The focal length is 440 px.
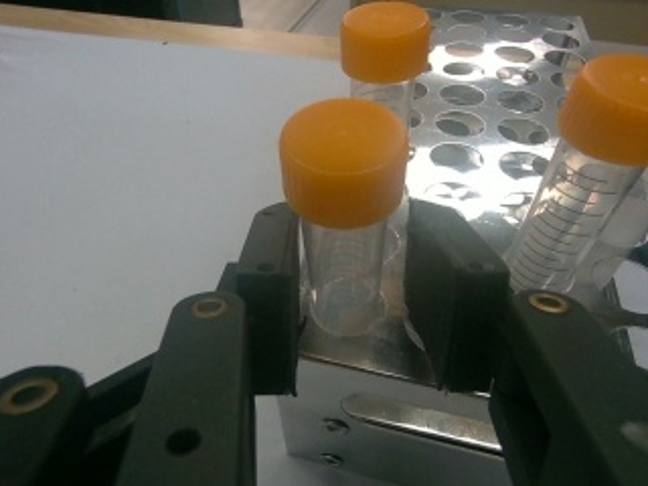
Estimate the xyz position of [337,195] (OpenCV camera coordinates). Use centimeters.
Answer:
(0.2, -0.7, 6.6)

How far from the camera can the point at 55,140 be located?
0.955 feet

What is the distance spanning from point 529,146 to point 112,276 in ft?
0.629

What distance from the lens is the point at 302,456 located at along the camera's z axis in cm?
15.3

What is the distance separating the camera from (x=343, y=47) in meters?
0.102

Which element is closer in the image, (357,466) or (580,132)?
(580,132)

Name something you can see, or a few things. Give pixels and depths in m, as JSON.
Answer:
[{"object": "capped tube", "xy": [347, 217], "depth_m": 0.061}]

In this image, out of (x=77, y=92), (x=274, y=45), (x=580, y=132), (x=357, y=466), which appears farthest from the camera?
(x=274, y=45)

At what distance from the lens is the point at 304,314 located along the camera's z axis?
96mm

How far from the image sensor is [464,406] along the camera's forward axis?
3.53 inches

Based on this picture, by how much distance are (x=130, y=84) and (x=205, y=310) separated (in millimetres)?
334

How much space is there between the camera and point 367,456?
0.138 m

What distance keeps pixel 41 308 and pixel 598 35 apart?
60.38 inches

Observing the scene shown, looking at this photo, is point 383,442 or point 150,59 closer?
point 383,442

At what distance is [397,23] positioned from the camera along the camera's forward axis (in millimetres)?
97

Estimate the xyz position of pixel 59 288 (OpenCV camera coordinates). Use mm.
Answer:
(-125, 22, 207)

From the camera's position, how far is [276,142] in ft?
0.952

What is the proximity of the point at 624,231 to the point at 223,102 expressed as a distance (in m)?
0.280
